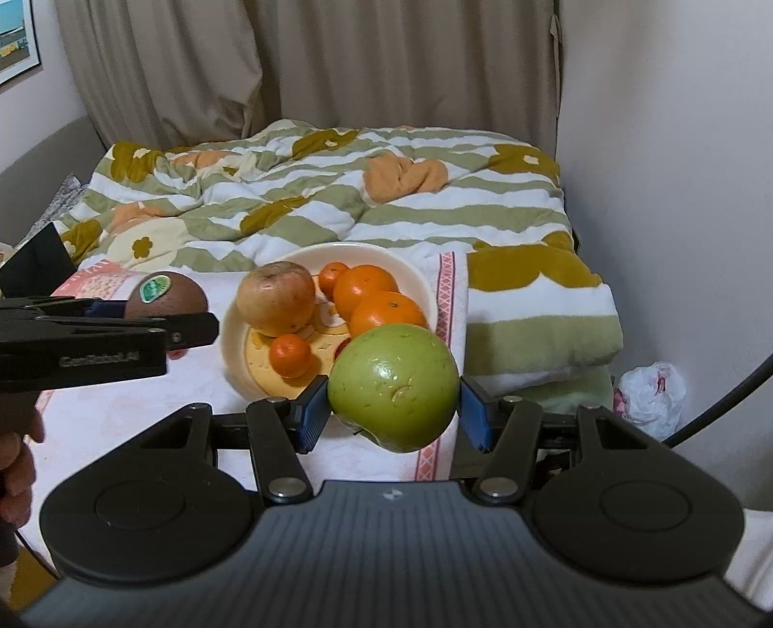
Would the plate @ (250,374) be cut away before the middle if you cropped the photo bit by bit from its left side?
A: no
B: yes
B

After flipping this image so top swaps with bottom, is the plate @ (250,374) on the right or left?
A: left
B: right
A

